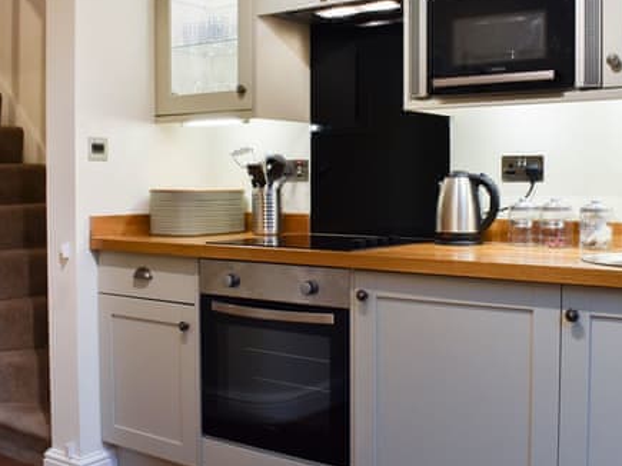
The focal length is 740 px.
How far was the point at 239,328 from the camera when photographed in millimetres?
2439

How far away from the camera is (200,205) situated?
2.88 m

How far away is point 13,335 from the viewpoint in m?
3.49

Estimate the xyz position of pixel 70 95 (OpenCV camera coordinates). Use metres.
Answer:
(-0.87, -0.50, 2.73)

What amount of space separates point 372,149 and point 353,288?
28.8 inches

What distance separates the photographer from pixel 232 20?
275 centimetres

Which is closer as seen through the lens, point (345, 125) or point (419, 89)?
point (419, 89)

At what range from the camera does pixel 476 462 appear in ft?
6.39

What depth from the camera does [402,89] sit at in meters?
2.62

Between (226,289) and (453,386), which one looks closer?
(453,386)

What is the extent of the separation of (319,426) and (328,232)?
0.86m

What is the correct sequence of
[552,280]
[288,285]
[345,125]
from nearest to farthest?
[552,280], [288,285], [345,125]

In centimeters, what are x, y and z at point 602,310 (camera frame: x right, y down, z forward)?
(69, 18, 173)

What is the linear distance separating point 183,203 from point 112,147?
350 mm

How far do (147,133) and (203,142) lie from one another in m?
0.31

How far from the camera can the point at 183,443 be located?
103 inches

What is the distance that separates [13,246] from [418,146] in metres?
2.32

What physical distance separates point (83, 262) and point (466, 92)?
5.05ft

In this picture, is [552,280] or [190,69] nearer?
[552,280]

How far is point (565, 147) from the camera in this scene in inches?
93.6

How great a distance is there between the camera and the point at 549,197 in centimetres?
242

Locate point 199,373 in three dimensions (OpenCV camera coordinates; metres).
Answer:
(-0.37, 0.47, 2.54)

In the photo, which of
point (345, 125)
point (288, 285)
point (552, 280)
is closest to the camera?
point (552, 280)
